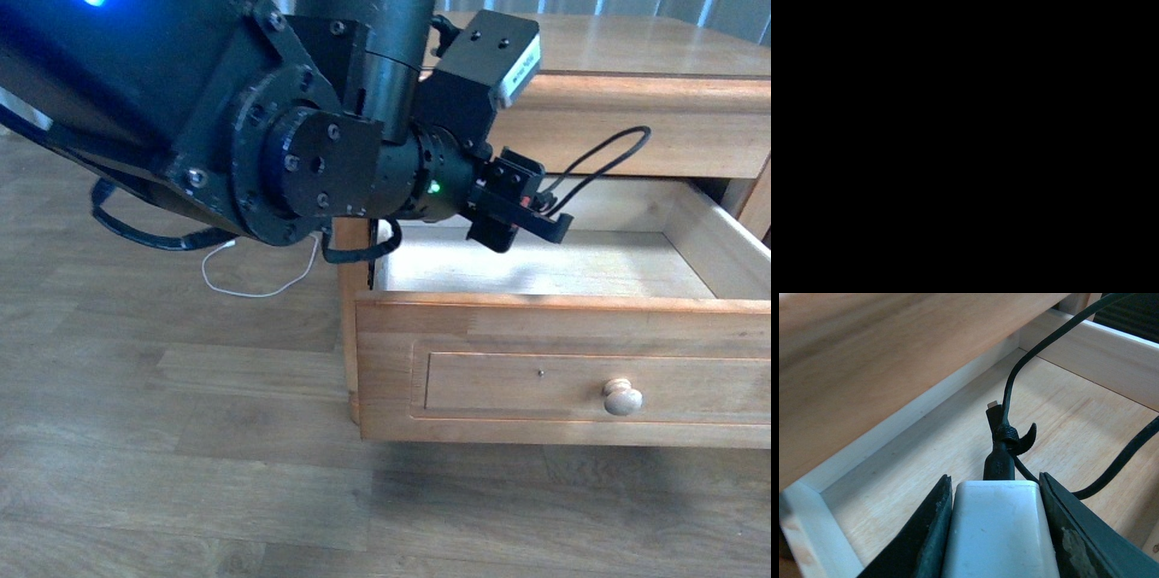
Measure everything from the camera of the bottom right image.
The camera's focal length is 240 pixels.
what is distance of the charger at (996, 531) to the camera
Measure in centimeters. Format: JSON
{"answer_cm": 7.7}

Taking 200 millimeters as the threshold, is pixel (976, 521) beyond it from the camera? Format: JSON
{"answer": false}

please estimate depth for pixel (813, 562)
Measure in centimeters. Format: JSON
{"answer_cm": 15.8}

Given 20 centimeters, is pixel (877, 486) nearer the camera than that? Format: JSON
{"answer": false}

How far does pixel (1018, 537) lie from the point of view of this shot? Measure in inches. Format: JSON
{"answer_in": 3.0}

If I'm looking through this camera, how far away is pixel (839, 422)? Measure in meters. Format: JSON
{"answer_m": 0.138}

